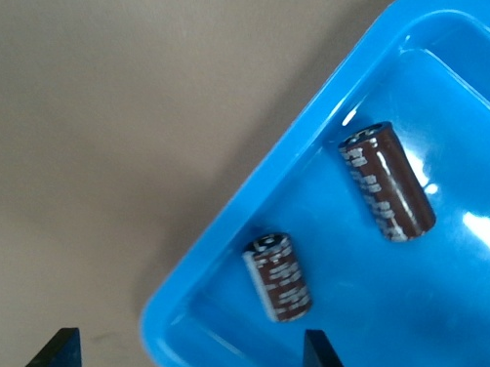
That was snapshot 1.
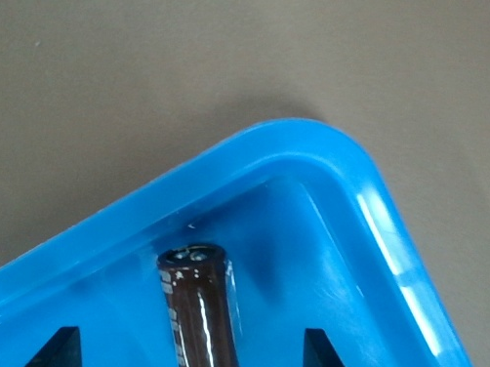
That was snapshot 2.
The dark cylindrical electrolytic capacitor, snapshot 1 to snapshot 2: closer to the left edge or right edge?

Left edge

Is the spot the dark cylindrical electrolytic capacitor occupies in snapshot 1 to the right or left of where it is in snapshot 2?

Right

